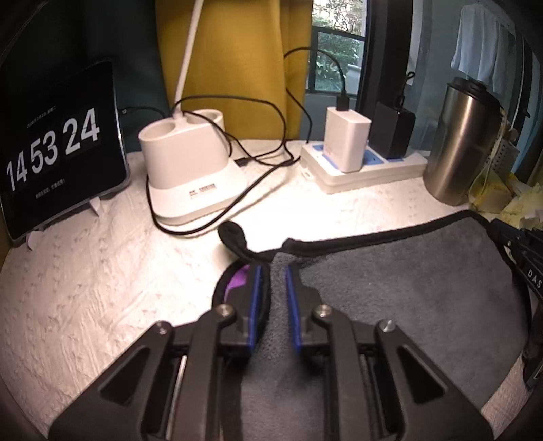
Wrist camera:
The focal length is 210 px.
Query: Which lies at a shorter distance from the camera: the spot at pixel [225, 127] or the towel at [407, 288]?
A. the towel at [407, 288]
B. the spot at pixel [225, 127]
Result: A.
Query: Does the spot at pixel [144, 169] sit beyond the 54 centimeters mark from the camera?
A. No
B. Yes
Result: A.
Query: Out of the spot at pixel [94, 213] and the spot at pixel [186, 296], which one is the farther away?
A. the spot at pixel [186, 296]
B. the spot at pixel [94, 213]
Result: B.
